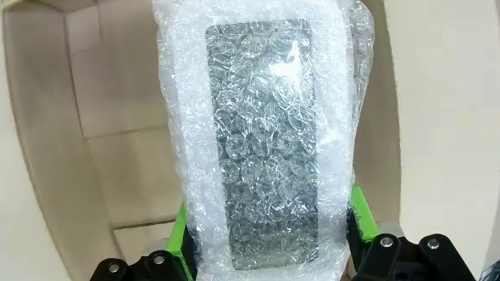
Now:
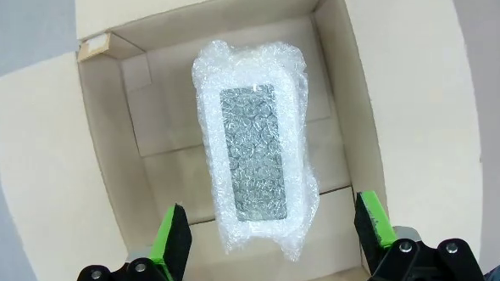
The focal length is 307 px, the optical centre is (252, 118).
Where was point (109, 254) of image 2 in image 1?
[44, 269]
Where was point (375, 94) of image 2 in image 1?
[401, 79]
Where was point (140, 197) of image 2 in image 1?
[82, 191]
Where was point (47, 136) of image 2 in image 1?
out of view
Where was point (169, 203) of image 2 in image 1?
[120, 197]
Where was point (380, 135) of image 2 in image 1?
[402, 132]
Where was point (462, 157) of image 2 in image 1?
[483, 163]
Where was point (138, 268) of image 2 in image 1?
on the gripper
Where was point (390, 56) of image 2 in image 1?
[422, 32]
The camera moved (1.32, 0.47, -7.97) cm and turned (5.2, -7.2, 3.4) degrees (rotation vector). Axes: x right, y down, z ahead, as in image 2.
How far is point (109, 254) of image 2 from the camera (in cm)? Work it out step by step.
Same point in image 1: (44, 269)
Lens distortion: too large to triangulate
Depth ≈ 25.9 cm
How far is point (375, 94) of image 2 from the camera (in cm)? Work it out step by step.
Same point in image 1: (401, 79)
Lens distortion: too large to triangulate
Depth ≈ 25.5 cm
